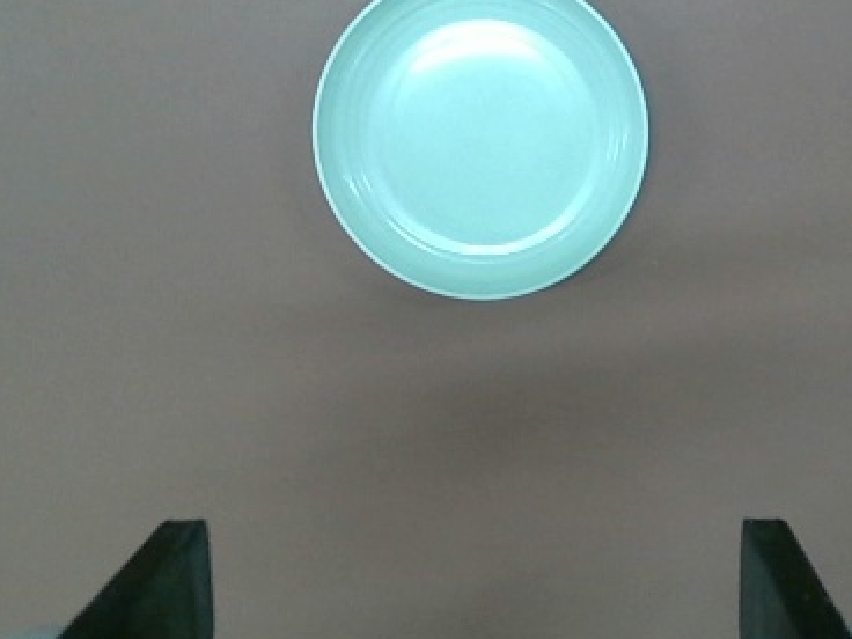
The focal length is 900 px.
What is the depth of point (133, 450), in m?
0.583
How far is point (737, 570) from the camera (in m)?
0.592
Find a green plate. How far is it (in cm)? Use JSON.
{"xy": [478, 119], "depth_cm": 54.7}
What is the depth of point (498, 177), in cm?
55.1
